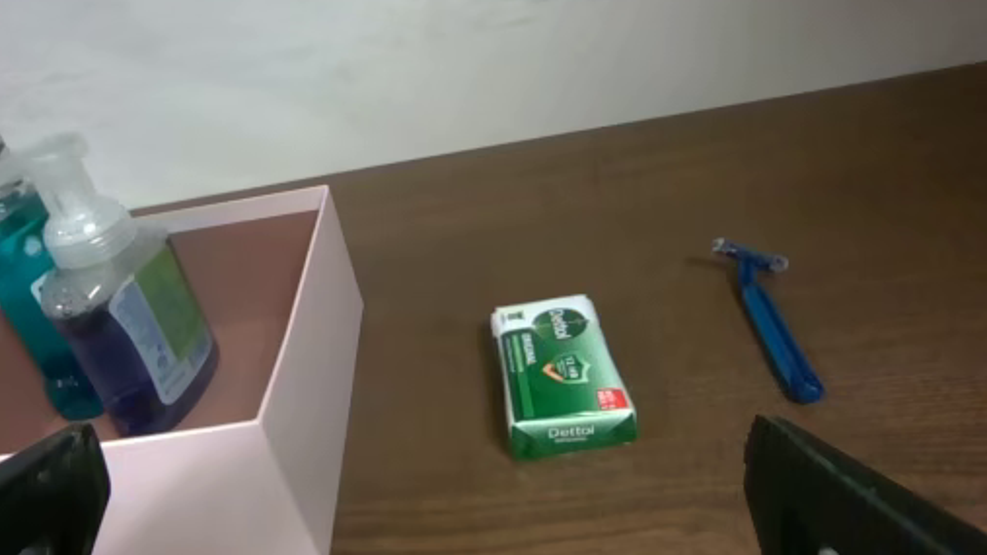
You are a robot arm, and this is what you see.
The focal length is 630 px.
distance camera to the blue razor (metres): 0.297
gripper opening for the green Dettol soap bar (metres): 0.053
